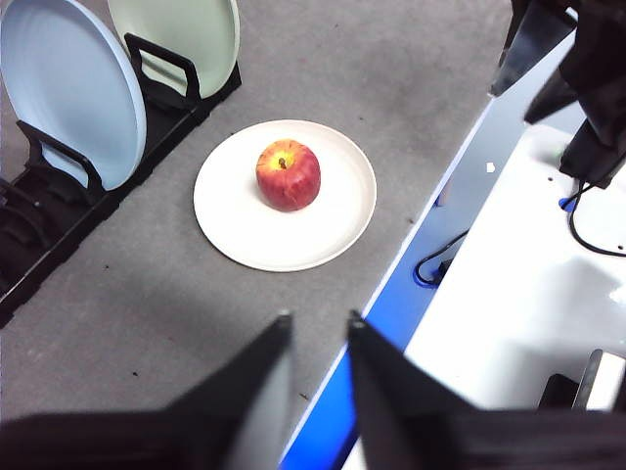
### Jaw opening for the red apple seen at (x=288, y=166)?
Just about 6.8 cm.

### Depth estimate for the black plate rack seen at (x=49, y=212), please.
Depth: 45.5 cm.

